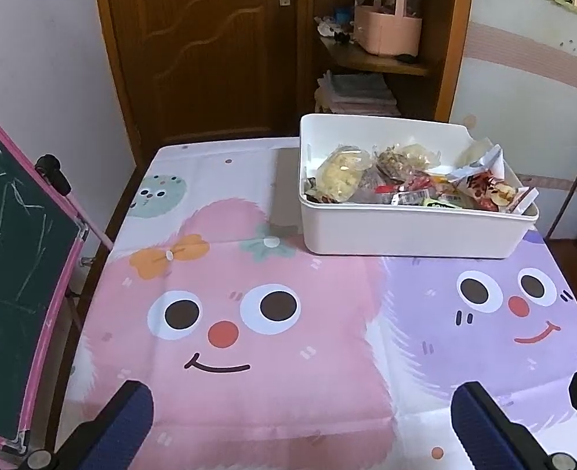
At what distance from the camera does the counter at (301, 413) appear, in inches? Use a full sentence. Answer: In camera coordinates, the counter at (301, 413) has a depth of 11.9 inches.
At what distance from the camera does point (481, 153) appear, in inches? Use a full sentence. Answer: In camera coordinates, point (481, 153) has a depth of 21.2 inches.
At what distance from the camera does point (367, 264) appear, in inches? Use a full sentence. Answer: In camera coordinates, point (367, 264) has a depth of 17.2 inches.
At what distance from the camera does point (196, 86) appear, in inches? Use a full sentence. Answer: In camera coordinates, point (196, 86) has a depth of 60.7 inches.
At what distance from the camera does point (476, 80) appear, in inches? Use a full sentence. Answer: In camera coordinates, point (476, 80) has a depth of 36.5 inches.
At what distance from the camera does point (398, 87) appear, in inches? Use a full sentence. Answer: In camera coordinates, point (398, 87) has a depth of 49.3 inches.
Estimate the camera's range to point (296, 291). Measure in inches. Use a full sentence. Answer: In camera coordinates, point (296, 291) has a depth of 16.1 inches.
